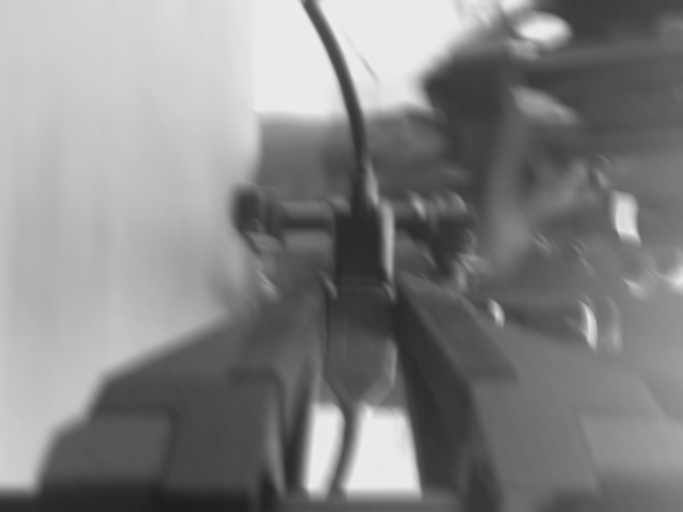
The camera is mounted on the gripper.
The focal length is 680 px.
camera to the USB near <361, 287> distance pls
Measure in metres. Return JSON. {"result_m": 0.156}
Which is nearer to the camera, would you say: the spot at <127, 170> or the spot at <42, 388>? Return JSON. {"result": "spot at <42, 388>"}
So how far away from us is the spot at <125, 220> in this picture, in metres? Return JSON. {"result_m": 0.382}
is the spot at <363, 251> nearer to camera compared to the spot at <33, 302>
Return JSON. {"result": true}
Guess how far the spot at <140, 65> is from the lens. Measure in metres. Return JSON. {"result_m": 0.394}
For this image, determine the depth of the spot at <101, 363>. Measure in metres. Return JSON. {"result_m": 0.362}
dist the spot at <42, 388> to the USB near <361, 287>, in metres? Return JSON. {"result_m": 0.222}
